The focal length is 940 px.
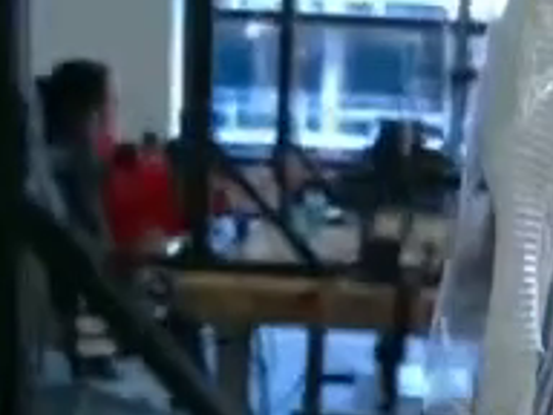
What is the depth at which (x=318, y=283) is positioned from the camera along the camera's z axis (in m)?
1.609

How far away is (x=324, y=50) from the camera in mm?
3678

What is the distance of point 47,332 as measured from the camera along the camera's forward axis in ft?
2.076

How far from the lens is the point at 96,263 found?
612 millimetres

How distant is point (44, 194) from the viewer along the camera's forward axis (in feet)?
1.997

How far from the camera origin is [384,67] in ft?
11.872

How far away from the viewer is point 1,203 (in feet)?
1.981
